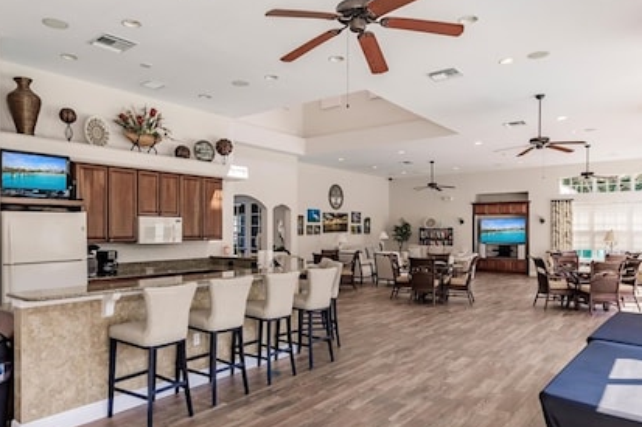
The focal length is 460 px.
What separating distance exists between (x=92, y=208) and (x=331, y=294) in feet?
10.1

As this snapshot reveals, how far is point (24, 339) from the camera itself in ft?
9.95

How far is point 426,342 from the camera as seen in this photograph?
6.13 metres

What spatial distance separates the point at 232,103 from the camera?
6.98m

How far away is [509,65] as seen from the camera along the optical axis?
222 inches

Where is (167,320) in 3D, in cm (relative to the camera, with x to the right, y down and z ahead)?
(-115, 80, 335)

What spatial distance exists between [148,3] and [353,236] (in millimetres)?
11278

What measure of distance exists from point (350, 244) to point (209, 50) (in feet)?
32.7

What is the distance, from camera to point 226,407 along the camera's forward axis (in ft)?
12.3

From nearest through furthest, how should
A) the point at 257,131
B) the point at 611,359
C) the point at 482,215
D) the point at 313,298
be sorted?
the point at 611,359
the point at 313,298
the point at 257,131
the point at 482,215

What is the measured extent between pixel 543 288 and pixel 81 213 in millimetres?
8124

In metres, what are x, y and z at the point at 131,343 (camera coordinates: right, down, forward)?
(-1.41, 0.97, 3.32)

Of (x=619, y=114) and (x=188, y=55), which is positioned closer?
(x=188, y=55)

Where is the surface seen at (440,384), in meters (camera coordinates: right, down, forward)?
(1.14, 1.65, 4.49)

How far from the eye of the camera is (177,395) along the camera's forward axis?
3987mm

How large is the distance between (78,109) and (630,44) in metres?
6.30

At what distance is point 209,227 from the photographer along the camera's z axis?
23.1 ft

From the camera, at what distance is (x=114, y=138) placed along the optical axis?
6152 millimetres

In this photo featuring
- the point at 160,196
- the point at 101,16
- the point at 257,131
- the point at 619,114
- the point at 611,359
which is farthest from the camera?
the point at 257,131

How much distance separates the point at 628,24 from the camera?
457cm

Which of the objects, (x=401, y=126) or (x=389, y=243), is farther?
(x=389, y=243)

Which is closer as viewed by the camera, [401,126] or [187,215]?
[187,215]

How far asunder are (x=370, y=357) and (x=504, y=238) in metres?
11.3
